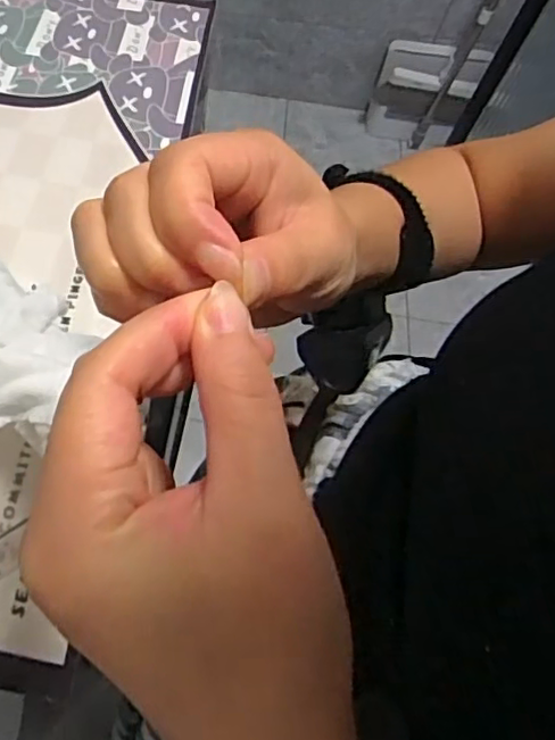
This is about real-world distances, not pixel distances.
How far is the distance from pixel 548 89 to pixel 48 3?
99.0 cm

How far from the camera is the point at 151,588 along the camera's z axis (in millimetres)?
147

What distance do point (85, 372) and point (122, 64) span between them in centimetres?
51.4

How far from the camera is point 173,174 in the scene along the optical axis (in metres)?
0.169

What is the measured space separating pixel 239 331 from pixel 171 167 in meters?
0.048

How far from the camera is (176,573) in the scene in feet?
0.489

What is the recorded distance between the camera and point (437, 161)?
14.59 inches

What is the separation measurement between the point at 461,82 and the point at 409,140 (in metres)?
0.182

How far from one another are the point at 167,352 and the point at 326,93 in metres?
1.388

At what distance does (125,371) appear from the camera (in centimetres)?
15.9

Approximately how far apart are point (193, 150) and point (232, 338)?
54mm

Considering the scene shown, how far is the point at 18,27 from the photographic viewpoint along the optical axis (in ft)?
1.831

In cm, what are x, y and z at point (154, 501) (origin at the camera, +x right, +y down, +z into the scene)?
(-2.9, 2.7, 15.7)

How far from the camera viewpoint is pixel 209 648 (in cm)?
15.0

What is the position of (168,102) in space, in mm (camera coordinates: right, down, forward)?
(-99, -247, 559)

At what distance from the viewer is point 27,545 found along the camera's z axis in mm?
147

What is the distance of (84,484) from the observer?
147 mm

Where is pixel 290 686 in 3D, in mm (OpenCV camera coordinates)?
(0, 60, 158)
